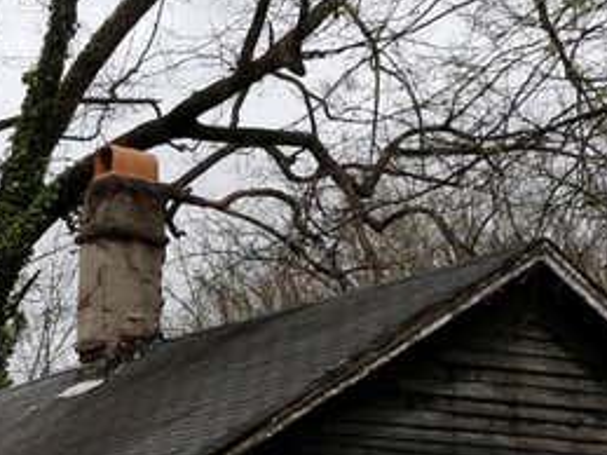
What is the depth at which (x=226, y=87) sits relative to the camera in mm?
30887

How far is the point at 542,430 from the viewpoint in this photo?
49.1ft

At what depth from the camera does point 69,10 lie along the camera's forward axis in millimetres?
30312

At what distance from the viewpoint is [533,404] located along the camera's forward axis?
49.1ft

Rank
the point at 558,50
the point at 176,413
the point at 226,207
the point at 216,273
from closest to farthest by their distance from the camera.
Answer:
the point at 558,50 → the point at 176,413 → the point at 226,207 → the point at 216,273

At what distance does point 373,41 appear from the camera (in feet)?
43.7

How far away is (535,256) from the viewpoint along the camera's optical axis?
48.0ft

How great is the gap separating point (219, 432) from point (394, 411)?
162cm

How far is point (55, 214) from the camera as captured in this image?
29.7 metres

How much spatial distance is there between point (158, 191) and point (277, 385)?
17.8 ft

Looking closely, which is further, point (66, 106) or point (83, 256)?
point (66, 106)

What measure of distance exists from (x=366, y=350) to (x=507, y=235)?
1920cm

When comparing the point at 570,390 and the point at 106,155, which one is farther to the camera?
the point at 106,155

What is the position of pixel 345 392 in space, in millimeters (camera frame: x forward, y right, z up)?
(13954, 308, -1207)

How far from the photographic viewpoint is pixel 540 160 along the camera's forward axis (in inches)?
668

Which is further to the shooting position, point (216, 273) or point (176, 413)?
point (216, 273)

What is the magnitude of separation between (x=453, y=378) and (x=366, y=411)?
0.85m

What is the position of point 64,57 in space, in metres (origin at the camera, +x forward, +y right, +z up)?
(30.42, -3.83, 2.72)

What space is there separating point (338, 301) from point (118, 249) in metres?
2.70

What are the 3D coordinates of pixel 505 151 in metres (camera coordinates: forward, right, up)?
(12.69, 1.34, 0.51)

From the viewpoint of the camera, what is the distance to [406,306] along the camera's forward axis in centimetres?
1467

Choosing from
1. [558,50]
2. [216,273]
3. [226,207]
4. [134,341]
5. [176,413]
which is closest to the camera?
[558,50]

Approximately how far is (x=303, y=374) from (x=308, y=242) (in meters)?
15.1
